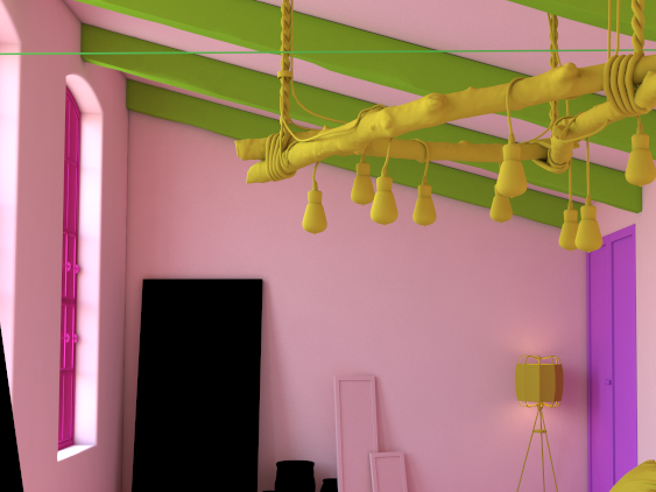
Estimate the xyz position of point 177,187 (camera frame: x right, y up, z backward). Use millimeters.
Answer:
(-1460, 569, -10146)

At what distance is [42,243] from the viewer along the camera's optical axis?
23.9 feet

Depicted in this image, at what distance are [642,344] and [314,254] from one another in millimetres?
3354

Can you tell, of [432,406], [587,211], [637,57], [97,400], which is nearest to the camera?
[637,57]

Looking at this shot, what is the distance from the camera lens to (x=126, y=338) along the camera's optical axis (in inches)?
394

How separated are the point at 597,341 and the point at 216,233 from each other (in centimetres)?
379

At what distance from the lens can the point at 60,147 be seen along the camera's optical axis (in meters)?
7.75

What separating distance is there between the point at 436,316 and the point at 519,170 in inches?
263

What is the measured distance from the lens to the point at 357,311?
10.0 m

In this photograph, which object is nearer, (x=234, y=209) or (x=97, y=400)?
(x=97, y=400)

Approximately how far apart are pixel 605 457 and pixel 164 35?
5.32 meters

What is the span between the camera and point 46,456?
7.35m

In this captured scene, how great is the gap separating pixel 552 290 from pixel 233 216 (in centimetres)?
320

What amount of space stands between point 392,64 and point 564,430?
4.87 m

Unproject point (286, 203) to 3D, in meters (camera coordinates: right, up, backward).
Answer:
(-0.41, 0.41, -10.12)

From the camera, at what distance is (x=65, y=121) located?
28.7 feet

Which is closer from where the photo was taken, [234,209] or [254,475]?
[254,475]

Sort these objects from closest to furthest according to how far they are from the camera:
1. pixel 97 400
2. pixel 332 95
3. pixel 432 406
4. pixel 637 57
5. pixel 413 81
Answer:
pixel 637 57 < pixel 413 81 < pixel 332 95 < pixel 97 400 < pixel 432 406

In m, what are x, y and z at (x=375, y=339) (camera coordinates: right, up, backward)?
(0.46, -0.91, -9.98)

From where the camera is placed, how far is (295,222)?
33.1 feet

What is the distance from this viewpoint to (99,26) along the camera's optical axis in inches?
328

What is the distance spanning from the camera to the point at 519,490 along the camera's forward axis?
9.83 meters

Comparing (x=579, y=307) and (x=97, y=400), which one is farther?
(x=579, y=307)
